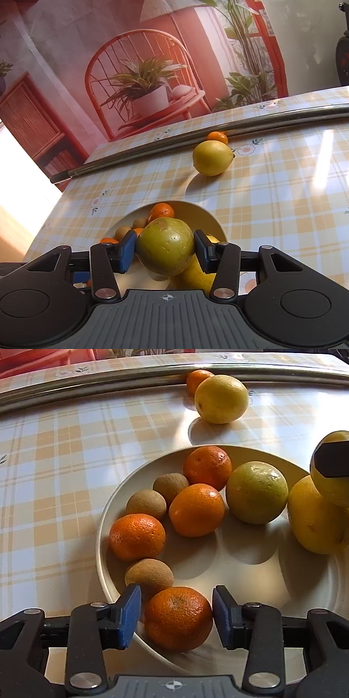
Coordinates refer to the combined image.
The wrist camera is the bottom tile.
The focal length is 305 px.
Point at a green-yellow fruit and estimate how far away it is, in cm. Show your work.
Location: (256, 493)
Endpoints: (250, 524), (262, 462)
Size in pixels = √((262 - 250)² + (524 - 462)²) = 63 px
Physical size ≈ 4.8 cm
Depth = focal length · physical size / size in pixels = 305 · 4.8 / 63 = 23.2 cm
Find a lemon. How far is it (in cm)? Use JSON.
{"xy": [221, 399], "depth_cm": 29.4}
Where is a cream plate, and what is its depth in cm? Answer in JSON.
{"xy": [334, 594], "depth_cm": 19.6}
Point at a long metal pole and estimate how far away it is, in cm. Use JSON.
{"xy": [39, 391], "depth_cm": 32.4}
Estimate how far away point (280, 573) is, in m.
0.207
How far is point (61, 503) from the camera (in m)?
0.243
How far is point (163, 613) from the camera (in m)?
0.133
